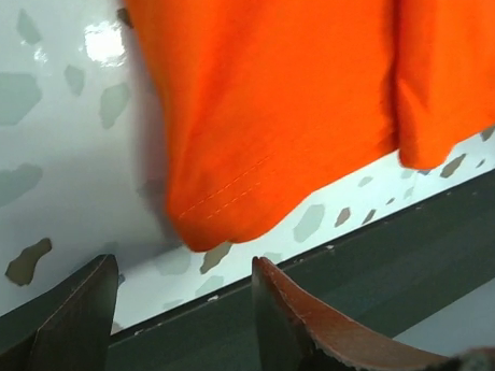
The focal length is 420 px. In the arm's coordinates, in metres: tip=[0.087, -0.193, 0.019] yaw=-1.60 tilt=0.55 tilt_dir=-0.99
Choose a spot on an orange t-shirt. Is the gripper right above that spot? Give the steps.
Orange t-shirt: pixel (271, 33)
Spot straight below the gripper: (167, 241)
Offset right in the image ≈ 0.036 m
Offset up in the image ≈ 0.073 m
Image right, in the arm's axes = (cos(yaw), sin(yaw)) = (cos(-1.60), sin(-1.60)) = (-0.029, -1.000)
Image up, in the arm's axes = (-sin(yaw), cos(yaw)) = (1.000, -0.029)
Move = offset right × image right + offset up × image up = 0.036 × (-0.029, -1.000) + 0.073 × (1.000, -0.029) = (0.072, -0.038) m
Target = tip + move = (0.087, -0.193) + (0.072, -0.038) = (0.159, -0.231) m
Distance to move = √(0.072² + (-0.038)²) = 0.081 m
Lined up (within 0.02 m)? 0.081 ≥ 0.02, so no
